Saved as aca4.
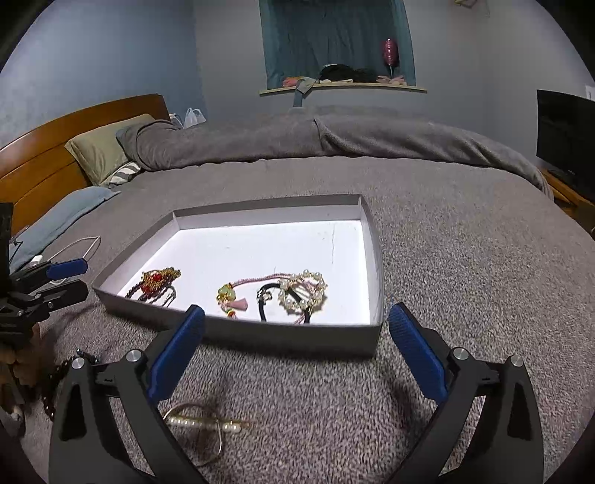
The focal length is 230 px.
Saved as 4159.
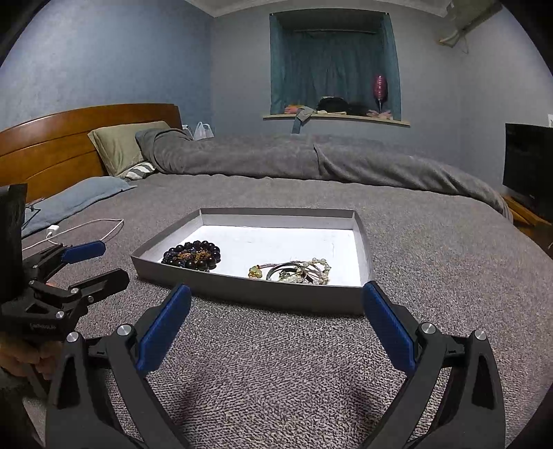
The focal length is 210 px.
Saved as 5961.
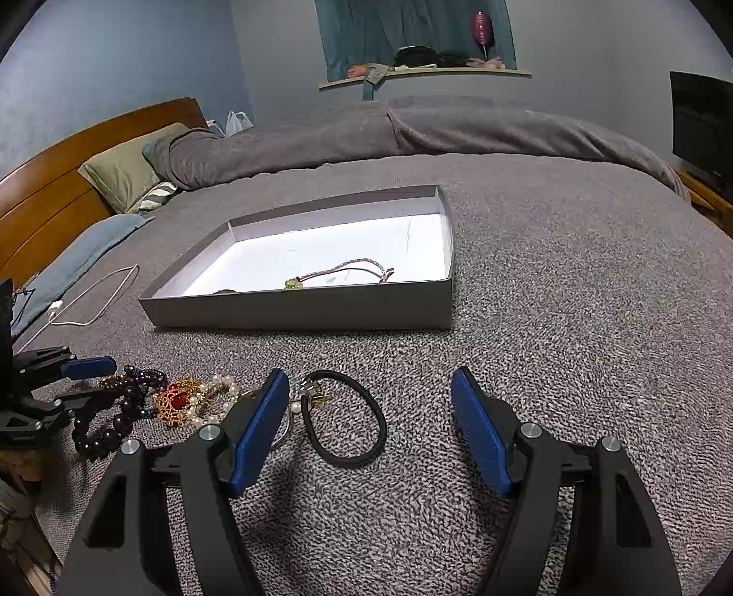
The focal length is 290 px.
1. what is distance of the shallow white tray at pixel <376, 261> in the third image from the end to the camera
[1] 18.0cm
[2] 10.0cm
1
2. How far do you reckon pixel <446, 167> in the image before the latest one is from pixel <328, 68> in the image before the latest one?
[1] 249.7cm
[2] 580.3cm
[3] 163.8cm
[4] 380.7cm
1
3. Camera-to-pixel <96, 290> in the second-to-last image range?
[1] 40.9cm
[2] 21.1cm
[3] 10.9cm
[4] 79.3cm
3
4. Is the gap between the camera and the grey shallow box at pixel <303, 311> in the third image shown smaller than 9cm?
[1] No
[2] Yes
1
